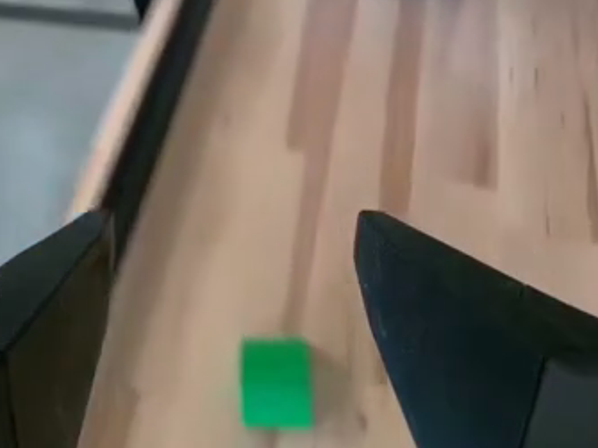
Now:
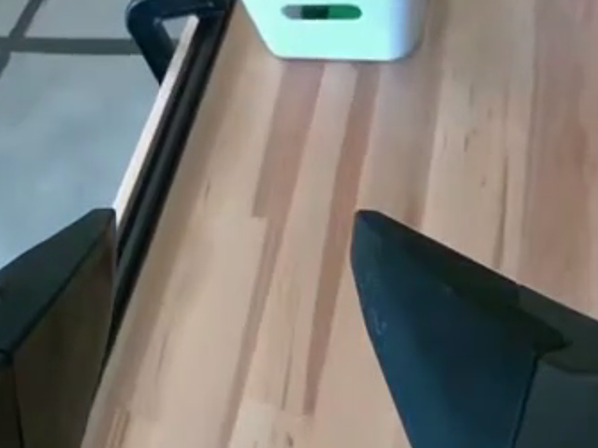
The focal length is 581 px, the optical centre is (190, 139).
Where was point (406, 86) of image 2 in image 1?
[457, 17]
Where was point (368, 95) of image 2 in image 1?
[415, 24]
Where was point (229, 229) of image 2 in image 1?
[258, 163]
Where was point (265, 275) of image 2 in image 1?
[309, 218]
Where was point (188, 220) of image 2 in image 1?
[202, 152]
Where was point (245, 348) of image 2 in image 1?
[291, 306]
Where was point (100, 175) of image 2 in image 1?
[10, 148]
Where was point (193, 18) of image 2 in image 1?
out of view
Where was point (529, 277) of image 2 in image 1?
out of view
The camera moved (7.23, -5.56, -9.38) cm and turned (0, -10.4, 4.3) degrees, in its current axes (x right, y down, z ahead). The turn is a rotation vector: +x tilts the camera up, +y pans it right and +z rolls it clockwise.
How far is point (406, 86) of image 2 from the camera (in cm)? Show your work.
Match in image 1: (457, 17)
Lens distortion: small
Without the rotation = (457, 17) rotated by (0, 10.4, -4.3) degrees = (586, -22)
Parallax in x = 586 − 406 = 180 px
Pixels from centre = 586 − 190 = 396 px
Depth = (focal length × move right − pixels from centre × move ahead) / parallax = (581 × 7.23 − 396 × (-9.38)) / 180 = (4200.63 − (-3714.48)) / 180 = 7915.11 / 180 = 44.0 cm
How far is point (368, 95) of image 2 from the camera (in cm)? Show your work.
Match in image 1: (415, 24)
Lens distortion: small
Without the rotation = (415, 24) rotated by (0, 10.4, -4.3) degrees = (536, -9)
Parallax in x = 536 − 368 = 168 px
Pixels from centre = 536 − 190 = 346 px
Depth = (focal length × move right − pixels from centre × move ahead) / parallax = (581 × 7.23 − 346 × (-9.38)) / 168 = (4200.63 − (-3245.48)) / 168 = 7446.11 / 168 = 44.3 cm
